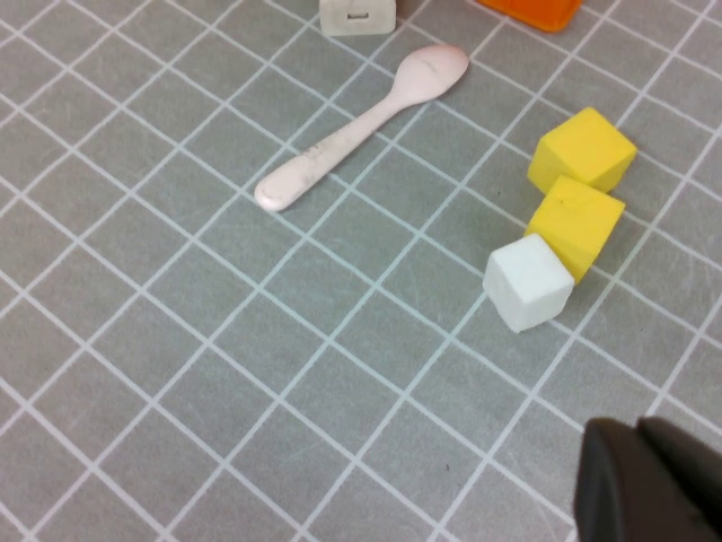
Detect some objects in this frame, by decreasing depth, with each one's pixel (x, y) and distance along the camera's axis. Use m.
- pink spoon: [428, 72]; 0.419 m
- yellow cube: [587, 148]; 0.367 m
- yellow cube: [574, 218]; 0.351 m
- white cube: [527, 283]; 0.331 m

